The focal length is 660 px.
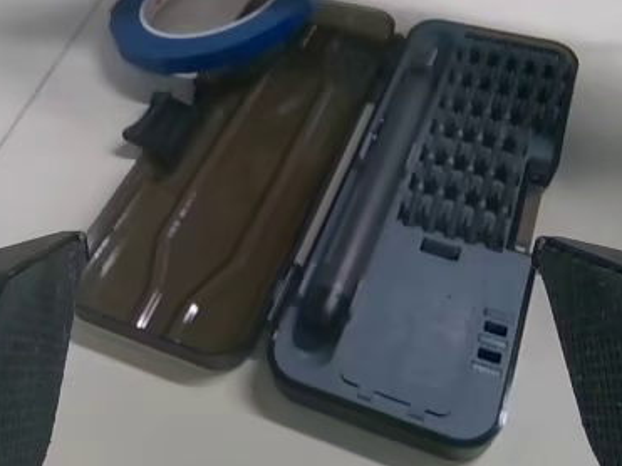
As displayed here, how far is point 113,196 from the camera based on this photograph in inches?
11.21

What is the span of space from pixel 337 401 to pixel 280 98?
0.505 feet

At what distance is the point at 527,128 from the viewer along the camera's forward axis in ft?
0.965

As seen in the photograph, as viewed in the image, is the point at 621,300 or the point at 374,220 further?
the point at 374,220

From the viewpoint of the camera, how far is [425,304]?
243 millimetres

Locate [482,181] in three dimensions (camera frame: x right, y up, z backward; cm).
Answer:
(6.9, 2.1, -27.6)

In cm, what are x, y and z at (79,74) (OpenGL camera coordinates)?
(-12.3, 8.5, -34.3)

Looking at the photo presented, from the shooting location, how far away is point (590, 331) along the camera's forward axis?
92 mm

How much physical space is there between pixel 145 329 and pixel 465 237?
0.127m

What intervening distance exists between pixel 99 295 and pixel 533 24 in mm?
264

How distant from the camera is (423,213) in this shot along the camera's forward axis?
0.267 meters

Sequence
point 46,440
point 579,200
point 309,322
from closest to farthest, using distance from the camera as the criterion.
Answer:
point 46,440
point 309,322
point 579,200

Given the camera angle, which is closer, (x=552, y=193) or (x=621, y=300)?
(x=621, y=300)

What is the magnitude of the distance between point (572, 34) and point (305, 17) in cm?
14.0

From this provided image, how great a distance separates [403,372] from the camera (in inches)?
8.97

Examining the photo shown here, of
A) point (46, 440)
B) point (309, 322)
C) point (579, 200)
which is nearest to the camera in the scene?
point (46, 440)

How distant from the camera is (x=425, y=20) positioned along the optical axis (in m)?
0.339

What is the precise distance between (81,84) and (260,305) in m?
0.169

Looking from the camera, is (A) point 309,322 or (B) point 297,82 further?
(B) point 297,82

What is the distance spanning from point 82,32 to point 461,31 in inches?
8.12

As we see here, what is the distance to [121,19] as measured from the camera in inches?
13.69

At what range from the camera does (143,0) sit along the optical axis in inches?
14.10

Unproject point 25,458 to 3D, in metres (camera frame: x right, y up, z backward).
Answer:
(-0.033, -0.026, -0.075)
